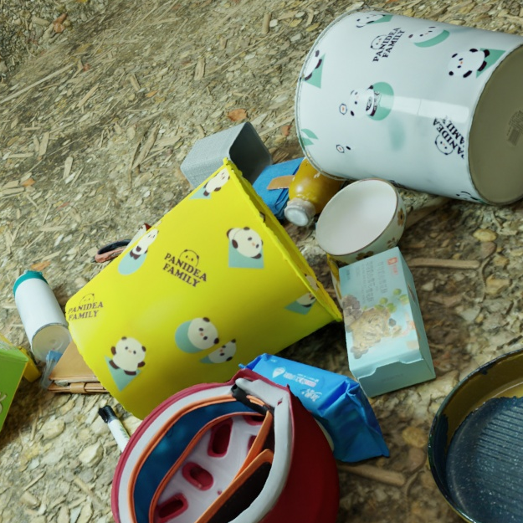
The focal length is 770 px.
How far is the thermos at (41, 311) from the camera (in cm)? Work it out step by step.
Edges: (27, 270), (53, 351)
True size parallel to the image plane ≈ 13.7 cm
Apparent size = √((53 − 27)² + (351 − 270)²) = 85 px
Distance = focal length × true size ÷ apparent size = 770 × 13.7 ÷ 85 = 124.1 cm
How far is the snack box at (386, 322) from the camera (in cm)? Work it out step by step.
Edges: (364, 258), (396, 390)
True size parallel to the image plane ≈ 14.8 cm
Apparent size = √((396 − 364)² + (390 − 258)²) = 136 px
Distance = focal length × true size ÷ apparent size = 770 × 14.8 ÷ 136 = 83.8 cm
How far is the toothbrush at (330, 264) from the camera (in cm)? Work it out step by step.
Edges: (316, 222), (342, 298)
True size parallel to the image plane ≈ 10.3 cm
Apparent size = √((342 − 316)² + (298 − 222)²) = 80 px
Distance = focal length × true size ÷ apparent size = 770 × 10.3 ÷ 80 = 99.1 cm
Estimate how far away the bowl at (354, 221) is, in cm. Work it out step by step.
Edges: (315, 224), (405, 224)
True size parallel to the image plane ≈ 11.1 cm
Apparent size = 405 − 315 = 90 px
Distance = focal length × true size ÷ apparent size = 770 × 11.1 ÷ 90 = 95.0 cm
